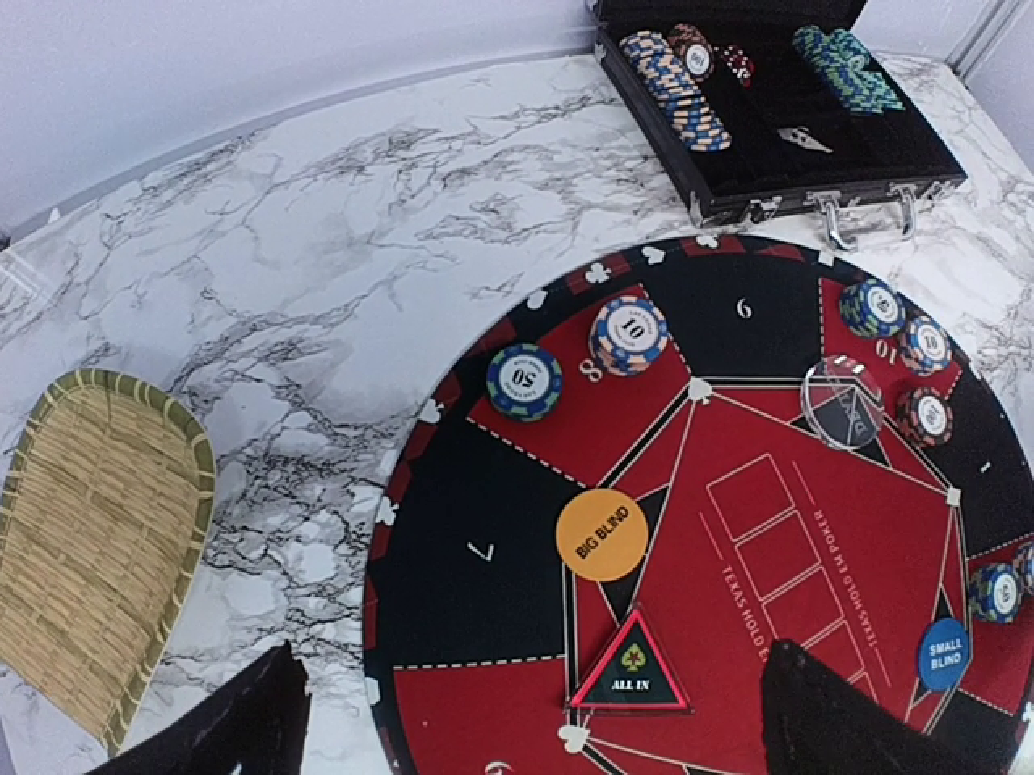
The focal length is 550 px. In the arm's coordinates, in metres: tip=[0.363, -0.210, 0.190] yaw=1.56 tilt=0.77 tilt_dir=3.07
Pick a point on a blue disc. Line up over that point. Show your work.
Blue disc: pixel (945, 653)
Spot straight below the gripper: (513, 621)
Gap right in the image ≈ 0.275 m
Gap up in the image ≈ -0.053 m
Image right, in the arm's axes = (cos(yaw), sin(yaw)) = (cos(1.56), sin(1.56)) = (0.011, 1.000)
Image up, in the arm's axes = (-sin(yaw), cos(yaw)) = (-1.000, 0.011)
Move = gap right * image right + gap up * image up = 0.275 * (0.011, 1.000) + (-0.053) * (-1.000, 0.011) = (0.056, 0.274) m
Target = tip + move = (0.363, -0.210) + (0.056, 0.274) = (0.419, 0.064) m
Distance to move = sqrt(0.056^2 + 0.274^2) = 0.280 m
Lined up to begin with (within 0.02 m)? 0.280 >= 0.02, so no
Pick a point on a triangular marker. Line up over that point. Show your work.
Triangular marker: pixel (630, 678)
Spot straight below the gripper: (513, 621)
Gap right in the image ≈ 0.059 m
Gap up in the image ≈ -0.032 m
Image right, in the arm's axes = (cos(yaw), sin(yaw)) = (cos(1.56), sin(1.56)) = (0.011, 1.000)
Image up, in the arm's axes = (-sin(yaw), cos(yaw)) = (-1.000, 0.011)
Move = gap right * image right + gap up * image up = 0.059 * (0.011, 1.000) + (-0.032) * (-1.000, 0.011) = (0.033, 0.059) m
Target = tip + move = (0.363, -0.210) + (0.033, 0.059) = (0.396, -0.151) m
Distance to move = sqrt(0.033^2 + 0.059^2) = 0.068 m
Lined up to begin with (within 0.02 m)? 0.068 >= 0.02, so no
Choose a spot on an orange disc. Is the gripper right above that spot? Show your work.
Orange disc: pixel (601, 528)
Spot straight below the gripper: (513, 621)
Gap right in the image ≈ 0.046 m
Gap up in the image ≈ 0.048 m
Image right, in the arm's axes = (cos(yaw), sin(yaw)) = (cos(1.56), sin(1.56)) = (0.011, 1.000)
Image up, in the arm's axes = (-sin(yaw), cos(yaw)) = (-1.000, 0.011)
Move = gap right * image right + gap up * image up = 0.046 * (0.011, 1.000) + 0.048 * (-1.000, 0.011) = (-0.047, 0.047) m
Target = tip + move = (0.363, -0.210) + (-0.047, 0.047) = (0.316, -0.163) m
Distance to move = sqrt((-0.047)^2 + 0.047^2) = 0.066 m
Lined up (within 0.02 m)? 0.066 >= 0.02, so no
